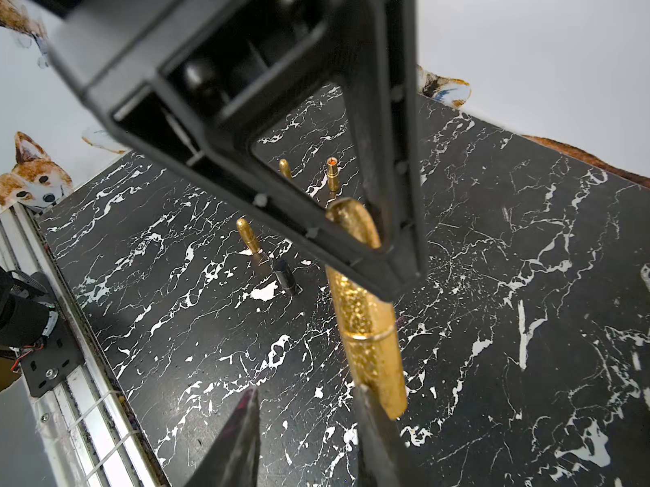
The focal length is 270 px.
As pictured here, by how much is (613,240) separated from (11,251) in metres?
0.987

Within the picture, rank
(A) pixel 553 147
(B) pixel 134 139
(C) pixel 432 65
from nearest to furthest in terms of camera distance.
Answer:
(B) pixel 134 139 → (A) pixel 553 147 → (C) pixel 432 65

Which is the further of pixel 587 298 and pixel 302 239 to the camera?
pixel 587 298

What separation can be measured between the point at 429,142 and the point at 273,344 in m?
0.423

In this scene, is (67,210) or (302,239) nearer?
(302,239)

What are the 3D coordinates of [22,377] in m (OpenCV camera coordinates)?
(-0.432, 0.179, 0.361)

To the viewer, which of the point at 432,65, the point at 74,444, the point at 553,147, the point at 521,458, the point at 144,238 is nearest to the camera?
the point at 521,458

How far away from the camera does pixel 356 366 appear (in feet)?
0.305

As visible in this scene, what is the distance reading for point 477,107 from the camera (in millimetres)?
549

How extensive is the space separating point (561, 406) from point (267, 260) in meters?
0.392

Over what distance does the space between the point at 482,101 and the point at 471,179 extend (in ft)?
0.580

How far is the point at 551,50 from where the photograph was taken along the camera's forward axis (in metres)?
0.430

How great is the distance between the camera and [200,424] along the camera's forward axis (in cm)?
32.4

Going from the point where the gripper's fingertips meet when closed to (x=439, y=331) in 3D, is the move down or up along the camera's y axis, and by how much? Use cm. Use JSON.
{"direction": "down", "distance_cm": 5.4}

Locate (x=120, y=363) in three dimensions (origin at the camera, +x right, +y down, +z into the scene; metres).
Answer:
(-0.288, 0.157, 0.365)

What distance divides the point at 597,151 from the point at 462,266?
0.304 m

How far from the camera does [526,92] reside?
48.1 centimetres

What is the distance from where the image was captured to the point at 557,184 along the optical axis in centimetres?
44.6

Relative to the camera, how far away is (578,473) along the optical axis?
0.284m

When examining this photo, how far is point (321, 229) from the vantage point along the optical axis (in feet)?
0.218

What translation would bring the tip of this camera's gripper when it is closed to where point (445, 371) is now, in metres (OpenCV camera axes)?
(0.149, 0.091, 0.240)

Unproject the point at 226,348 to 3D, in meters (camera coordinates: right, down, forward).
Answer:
(-0.137, 0.134, 0.365)

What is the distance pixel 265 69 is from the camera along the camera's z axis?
0.051 metres

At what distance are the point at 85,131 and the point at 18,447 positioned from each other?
55.0 cm

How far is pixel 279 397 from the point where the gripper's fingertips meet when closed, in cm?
27.4

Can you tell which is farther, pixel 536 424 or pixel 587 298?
pixel 587 298

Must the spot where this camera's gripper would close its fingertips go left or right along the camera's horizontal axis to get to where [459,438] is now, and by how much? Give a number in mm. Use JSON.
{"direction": "right", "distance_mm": 150}
